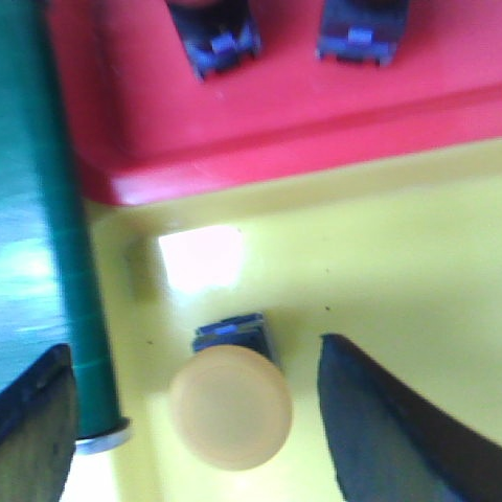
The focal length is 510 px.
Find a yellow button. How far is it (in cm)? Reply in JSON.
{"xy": [231, 407], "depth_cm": 15.7}
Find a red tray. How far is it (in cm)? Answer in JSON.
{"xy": [159, 135], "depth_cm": 24.1}
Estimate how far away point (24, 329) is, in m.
0.174
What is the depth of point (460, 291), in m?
0.221
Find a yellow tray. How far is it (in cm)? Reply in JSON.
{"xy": [401, 255], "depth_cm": 22.4}
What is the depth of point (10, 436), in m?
0.079
